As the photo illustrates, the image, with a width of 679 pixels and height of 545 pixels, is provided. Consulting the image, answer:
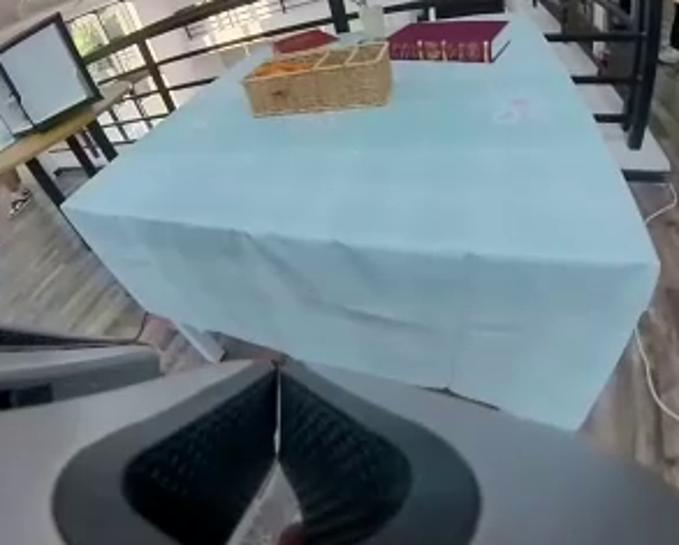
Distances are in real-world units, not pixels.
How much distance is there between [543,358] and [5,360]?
0.522 meters

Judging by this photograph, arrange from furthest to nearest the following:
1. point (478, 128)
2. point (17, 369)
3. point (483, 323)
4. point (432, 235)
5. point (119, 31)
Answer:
point (119, 31) > point (478, 128) > point (483, 323) > point (432, 235) > point (17, 369)

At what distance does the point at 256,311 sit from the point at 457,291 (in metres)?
0.358

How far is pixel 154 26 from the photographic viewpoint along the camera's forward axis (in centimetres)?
146.4

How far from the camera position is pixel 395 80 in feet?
2.192

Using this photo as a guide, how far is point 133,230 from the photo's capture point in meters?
0.571

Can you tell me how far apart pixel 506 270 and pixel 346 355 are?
1.115ft

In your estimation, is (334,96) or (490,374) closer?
(490,374)

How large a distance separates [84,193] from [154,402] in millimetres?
790

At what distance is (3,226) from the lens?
94.18 inches

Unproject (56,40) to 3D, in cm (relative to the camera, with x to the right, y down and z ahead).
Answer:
(-122.5, -96.3, 99.6)

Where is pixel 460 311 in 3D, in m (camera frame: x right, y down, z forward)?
(0.145, 0.050, 0.427)

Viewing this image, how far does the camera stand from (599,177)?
0.374m

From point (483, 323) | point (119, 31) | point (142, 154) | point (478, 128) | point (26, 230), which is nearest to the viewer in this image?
point (483, 323)

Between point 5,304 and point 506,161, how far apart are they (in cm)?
262.1

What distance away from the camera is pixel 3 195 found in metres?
2.799

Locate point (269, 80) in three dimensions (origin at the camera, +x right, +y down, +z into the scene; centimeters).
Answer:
(-13.3, -38.1, 61.5)

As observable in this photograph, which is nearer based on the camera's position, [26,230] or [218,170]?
[218,170]

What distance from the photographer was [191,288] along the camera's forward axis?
2.139 ft

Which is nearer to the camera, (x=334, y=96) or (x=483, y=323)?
(x=483, y=323)

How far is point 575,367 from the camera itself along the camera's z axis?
435mm

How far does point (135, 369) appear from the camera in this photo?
12.9 cm

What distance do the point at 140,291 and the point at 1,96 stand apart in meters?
1.523
